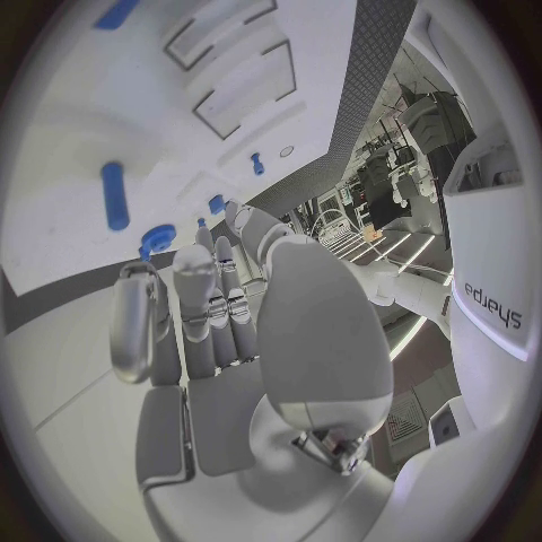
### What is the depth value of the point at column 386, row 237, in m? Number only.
3.152

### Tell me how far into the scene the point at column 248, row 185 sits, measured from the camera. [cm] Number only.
23.0

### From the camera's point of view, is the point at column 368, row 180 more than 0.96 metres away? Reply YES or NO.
YES.

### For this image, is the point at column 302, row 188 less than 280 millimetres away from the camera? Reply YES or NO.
NO.

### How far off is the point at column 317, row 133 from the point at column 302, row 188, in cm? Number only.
23.0

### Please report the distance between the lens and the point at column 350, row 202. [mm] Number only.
3119

